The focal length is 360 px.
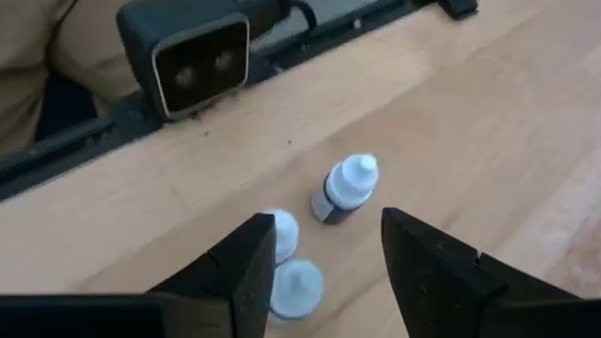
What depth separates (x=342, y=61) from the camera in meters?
0.209

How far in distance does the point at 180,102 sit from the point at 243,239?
0.093 m

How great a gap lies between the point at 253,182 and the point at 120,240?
0.060m

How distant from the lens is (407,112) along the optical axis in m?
0.203

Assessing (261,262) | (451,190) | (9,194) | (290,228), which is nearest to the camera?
(261,262)

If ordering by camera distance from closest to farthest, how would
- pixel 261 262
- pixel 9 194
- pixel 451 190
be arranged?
pixel 261 262
pixel 9 194
pixel 451 190

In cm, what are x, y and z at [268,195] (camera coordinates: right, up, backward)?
(-1.5, -1.2, -16.5)

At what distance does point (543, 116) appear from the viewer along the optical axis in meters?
0.225

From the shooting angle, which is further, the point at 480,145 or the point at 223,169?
the point at 480,145

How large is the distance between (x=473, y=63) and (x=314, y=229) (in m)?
0.157

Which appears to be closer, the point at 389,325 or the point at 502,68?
the point at 389,325

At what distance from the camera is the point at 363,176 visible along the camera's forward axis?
132 millimetres

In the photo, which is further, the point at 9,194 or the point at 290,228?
the point at 9,194

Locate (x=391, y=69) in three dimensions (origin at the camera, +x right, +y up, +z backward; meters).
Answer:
(0.054, 0.059, -0.214)

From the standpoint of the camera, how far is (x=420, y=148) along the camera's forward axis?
19.5 centimetres

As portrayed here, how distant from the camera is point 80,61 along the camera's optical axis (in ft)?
1.580

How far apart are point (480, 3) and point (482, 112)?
99 millimetres

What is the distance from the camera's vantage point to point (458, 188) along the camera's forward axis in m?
0.189

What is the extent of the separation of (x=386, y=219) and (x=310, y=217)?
64mm

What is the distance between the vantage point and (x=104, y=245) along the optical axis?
0.142 m

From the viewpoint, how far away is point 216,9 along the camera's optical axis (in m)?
0.135

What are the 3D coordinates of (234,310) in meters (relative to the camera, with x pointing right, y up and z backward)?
(-0.011, -0.024, -0.062)

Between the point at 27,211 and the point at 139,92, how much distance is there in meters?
0.068
